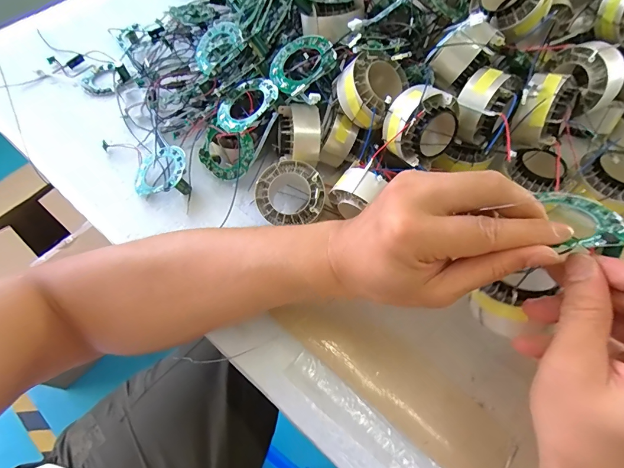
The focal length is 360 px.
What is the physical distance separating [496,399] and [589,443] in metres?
0.106

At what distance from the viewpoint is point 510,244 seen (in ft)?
0.650

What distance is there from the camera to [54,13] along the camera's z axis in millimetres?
568

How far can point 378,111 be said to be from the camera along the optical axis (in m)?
0.326

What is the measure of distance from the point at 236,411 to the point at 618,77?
0.562 metres

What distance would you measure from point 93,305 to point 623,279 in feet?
1.134

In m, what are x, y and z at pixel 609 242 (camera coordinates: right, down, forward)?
(0.165, 0.005, 0.197)

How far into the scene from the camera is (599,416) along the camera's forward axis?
17.0cm

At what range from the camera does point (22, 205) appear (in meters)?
1.078

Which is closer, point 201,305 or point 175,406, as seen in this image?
point 201,305

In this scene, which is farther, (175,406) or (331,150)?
(175,406)

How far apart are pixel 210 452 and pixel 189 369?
0.101 meters

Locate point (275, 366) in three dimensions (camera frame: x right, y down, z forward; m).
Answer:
(-0.031, 0.112, 0.301)

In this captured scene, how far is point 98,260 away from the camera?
11.19 inches

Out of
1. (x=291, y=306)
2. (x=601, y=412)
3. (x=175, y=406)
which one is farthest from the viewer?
(x=175, y=406)

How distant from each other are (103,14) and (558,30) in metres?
0.706

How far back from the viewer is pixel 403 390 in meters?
0.287

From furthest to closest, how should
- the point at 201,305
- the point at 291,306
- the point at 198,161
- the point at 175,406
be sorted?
the point at 175,406
the point at 198,161
the point at 291,306
the point at 201,305

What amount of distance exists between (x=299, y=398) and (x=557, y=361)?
0.185 m

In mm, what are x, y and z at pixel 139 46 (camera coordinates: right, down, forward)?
(-243, -264, 501)

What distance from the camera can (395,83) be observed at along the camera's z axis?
33.9 cm

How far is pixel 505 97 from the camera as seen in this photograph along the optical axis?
311 millimetres

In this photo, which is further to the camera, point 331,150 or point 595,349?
point 331,150
